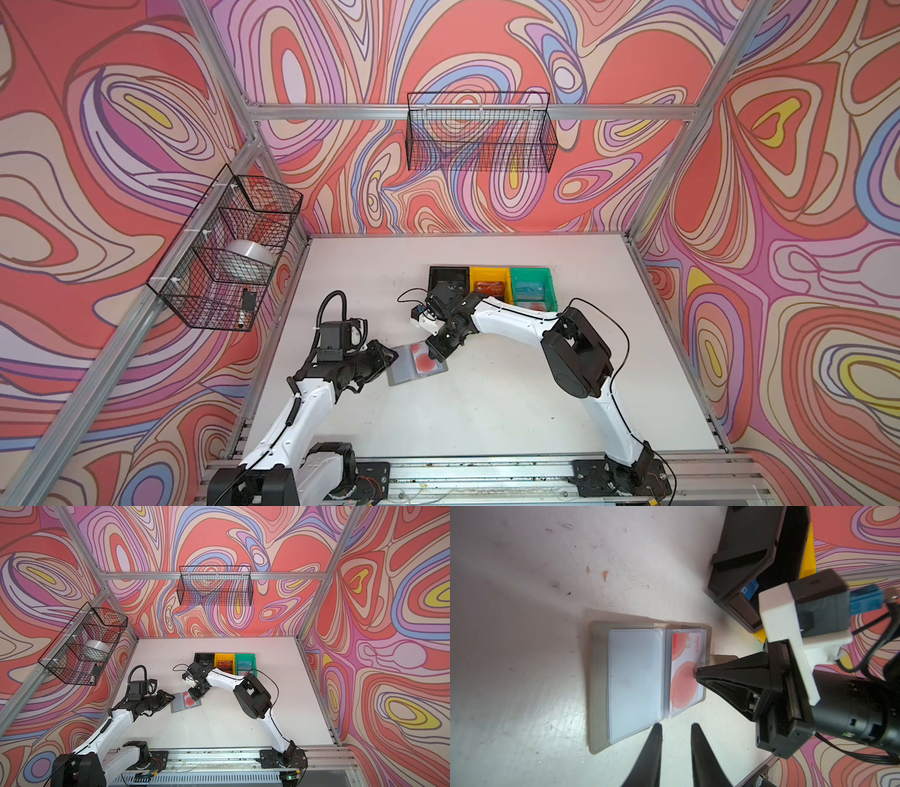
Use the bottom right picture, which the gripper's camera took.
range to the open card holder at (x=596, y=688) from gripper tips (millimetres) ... 77
